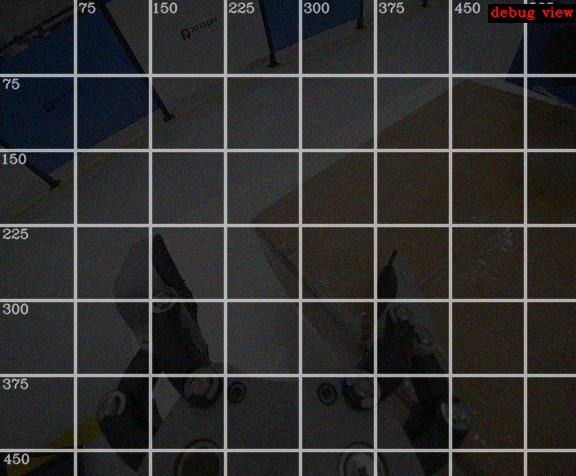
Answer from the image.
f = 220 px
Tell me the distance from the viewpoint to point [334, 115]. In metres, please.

1.68

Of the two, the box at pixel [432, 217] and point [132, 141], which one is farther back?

point [132, 141]

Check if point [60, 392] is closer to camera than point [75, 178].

yes

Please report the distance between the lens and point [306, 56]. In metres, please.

2.47

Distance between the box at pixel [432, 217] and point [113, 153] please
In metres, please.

2.80

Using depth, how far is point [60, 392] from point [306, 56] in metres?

3.60

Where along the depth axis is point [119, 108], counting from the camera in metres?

1.98

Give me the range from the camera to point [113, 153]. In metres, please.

2.10

